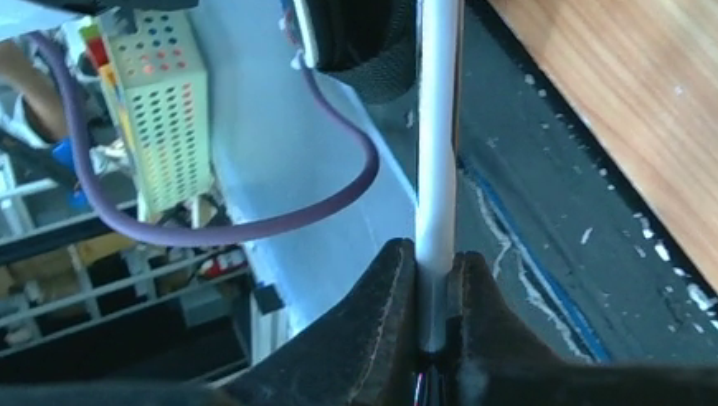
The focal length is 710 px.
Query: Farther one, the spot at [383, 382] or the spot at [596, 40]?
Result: spot at [596, 40]
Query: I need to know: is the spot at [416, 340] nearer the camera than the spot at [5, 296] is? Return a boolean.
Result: True
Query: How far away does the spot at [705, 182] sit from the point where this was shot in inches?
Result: 7.3
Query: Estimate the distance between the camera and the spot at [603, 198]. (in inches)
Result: 9.0
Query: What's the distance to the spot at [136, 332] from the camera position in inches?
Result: 194.9
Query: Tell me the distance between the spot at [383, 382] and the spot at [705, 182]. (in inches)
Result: 5.6
